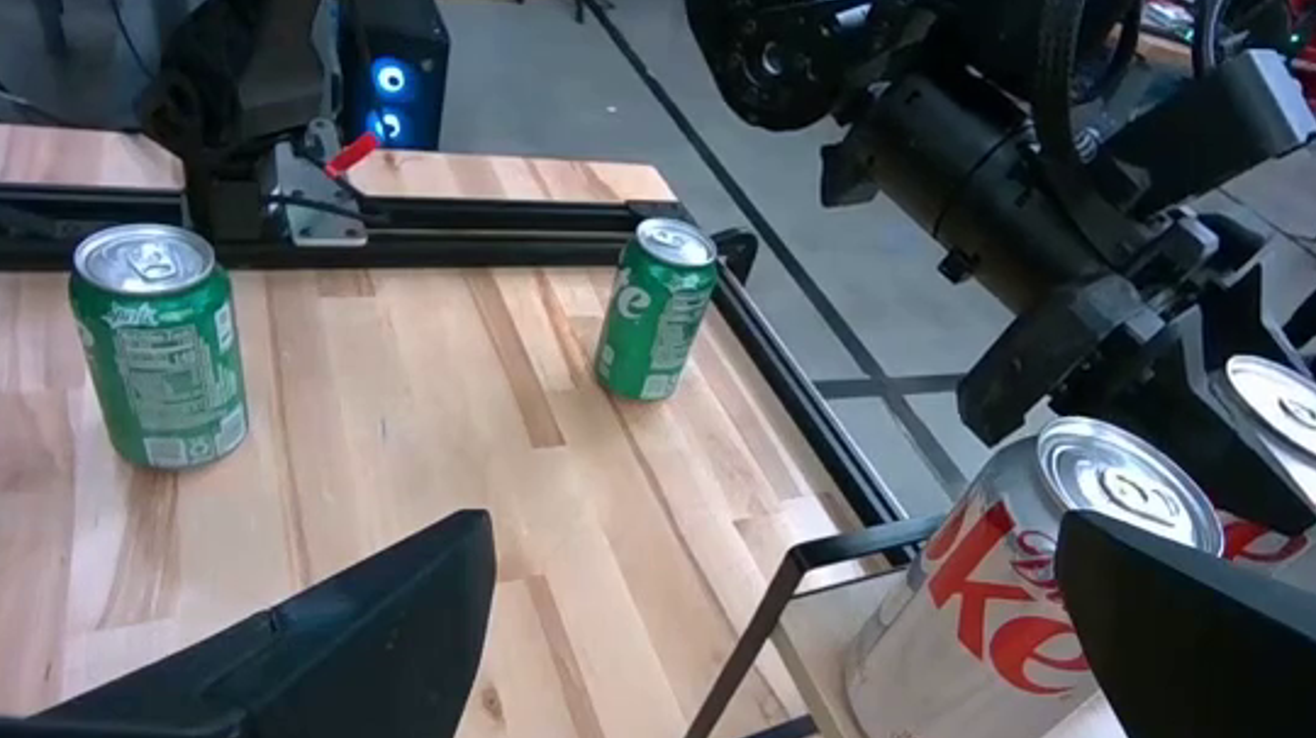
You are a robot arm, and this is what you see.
Query: If a plate must go to the left of both the green can at (149, 278) and the silver can at (966, 671) in the image, which one must it go beside, the silver can at (966, 671) or the green can at (149, 278)?
Result: the green can
Query: A curtain drawn across the picture starting from the right side would cover which first, the green can at (149, 278) or the silver can at (966, 671)?
Result: the silver can
Query: If the two objects were actually the same size, which would look smaller in the image, the green can at (149, 278) or the silver can at (966, 671)?
Result: the green can
